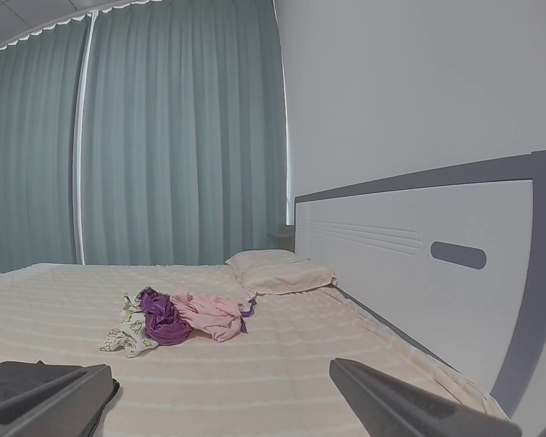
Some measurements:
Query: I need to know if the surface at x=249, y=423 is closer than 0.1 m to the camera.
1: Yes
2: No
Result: 2
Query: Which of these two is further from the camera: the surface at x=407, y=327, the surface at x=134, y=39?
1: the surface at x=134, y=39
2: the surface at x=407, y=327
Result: 1
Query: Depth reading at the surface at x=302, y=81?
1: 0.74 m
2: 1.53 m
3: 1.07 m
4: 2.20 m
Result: 2
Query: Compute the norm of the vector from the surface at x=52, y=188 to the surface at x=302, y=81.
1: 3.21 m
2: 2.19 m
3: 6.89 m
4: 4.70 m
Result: 2
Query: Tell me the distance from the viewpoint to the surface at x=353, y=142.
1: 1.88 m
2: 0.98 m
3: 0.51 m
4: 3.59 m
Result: 2
